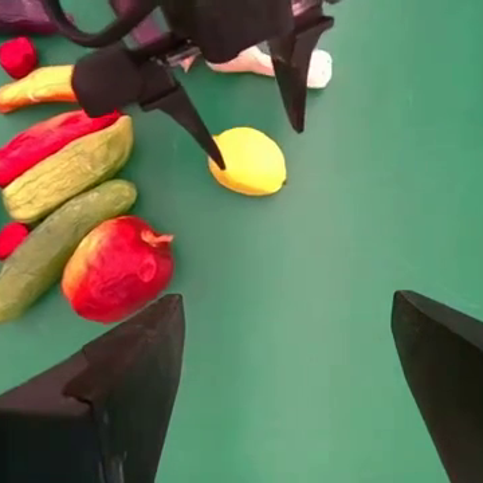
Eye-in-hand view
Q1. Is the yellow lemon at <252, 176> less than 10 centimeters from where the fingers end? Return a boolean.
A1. False

